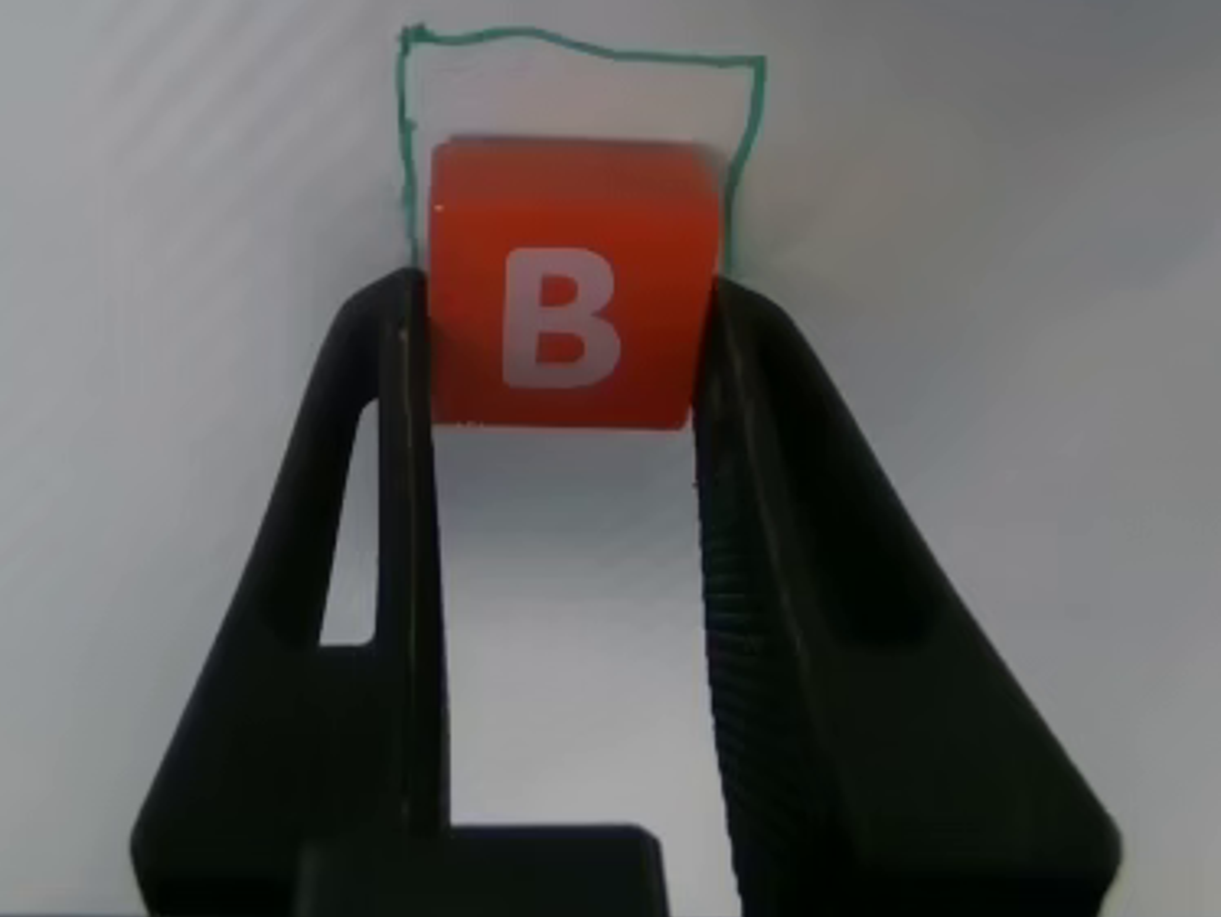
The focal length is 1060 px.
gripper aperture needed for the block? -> 0.031m
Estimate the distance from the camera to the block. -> 0.111m
